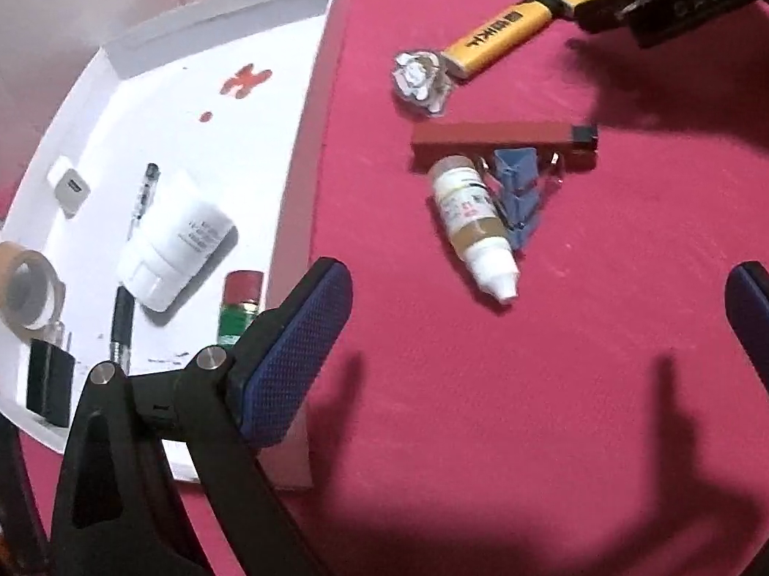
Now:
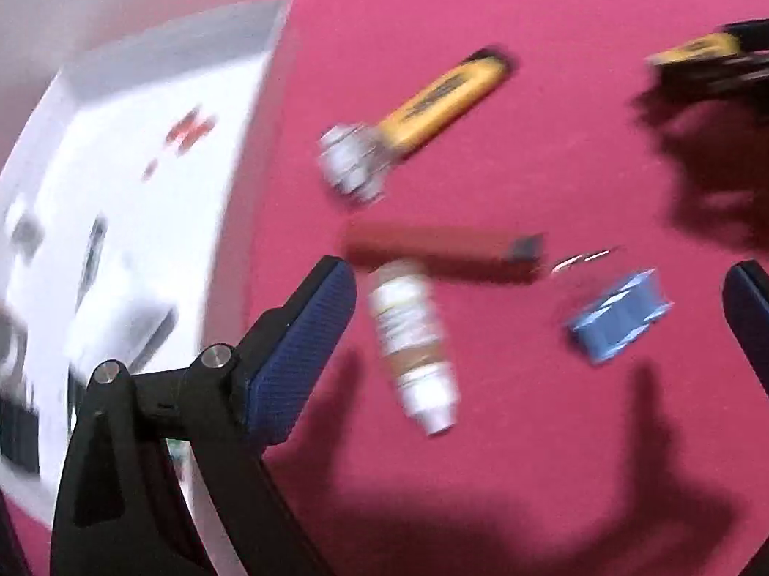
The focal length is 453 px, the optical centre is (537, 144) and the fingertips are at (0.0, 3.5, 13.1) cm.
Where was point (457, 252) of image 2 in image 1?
[523, 142]
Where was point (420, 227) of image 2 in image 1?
[486, 127]
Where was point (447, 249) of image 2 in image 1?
[513, 140]
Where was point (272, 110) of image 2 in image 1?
[333, 53]
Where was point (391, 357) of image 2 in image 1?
[457, 234]
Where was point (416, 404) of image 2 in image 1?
[482, 273]
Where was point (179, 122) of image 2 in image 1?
[232, 77]
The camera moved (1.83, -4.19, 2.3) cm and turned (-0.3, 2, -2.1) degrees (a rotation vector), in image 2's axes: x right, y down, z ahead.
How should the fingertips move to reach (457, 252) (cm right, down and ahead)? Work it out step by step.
Same point in image 1: (523, 142)
Lens distortion: small
Corrected for the turn = (523, 142) rotated by (0.3, -2, 2.1) degrees = (507, 139)
Parallax in y = 139 - 252 = -113 px
Pixels from centre = 139 - 144 = -5 px
Depth = (focal length * move down - pixels from centre * move ahead) / parallax = (453 * (-4.19) - (-5) * 2.3) / (-113) = (-1898.07 - (-11.5)) / (-113) = -1886.57 / (-113) = 16.7 cm
Right of the camera = (x - centre x) * depth / focal length = (457 - 537) * 16.7 / 453 = -2.9 cm
Down from the camera = (y - centre y) * depth / focal length = (252 - 144) * 16.7 / 453 = 4.0 cm
Offset = (right, down, depth) - fingertips = (-2.9, 4.0, 16.7) - (0.0, 3.5, 13.1) = (-2.9, 0.5, 3.6) cm
Between the fingers? no
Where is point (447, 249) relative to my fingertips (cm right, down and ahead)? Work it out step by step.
Same point in image 1: (513, 140)
Lens distortion: small
Corrected for the turn = (513, 140) rotated by (0.3, -2, 2.1) degrees = (497, 136)
Parallax in y = 136 - 249 = -113 px
Pixels from centre = 136 - 144 = -8 px
Depth = (focal length * move down - pixels from centre * move ahead) / parallax = (453 * (-4.19) - (-8) * 2.3) / (-113) = (-1898.07 - (-18.4)) / (-113) = -1879.67 / (-113) = 16.6 cm
Right of the camera ~ -3.4 cm
Down from the camera ~ 4.0 cm
Offset = (right, down, depth) - fingertips = (-3.4, 4.0, 16.6) - (0.0, 3.5, 13.1) = (-3.4, 0.5, 3.5) cm
Between the fingers? no
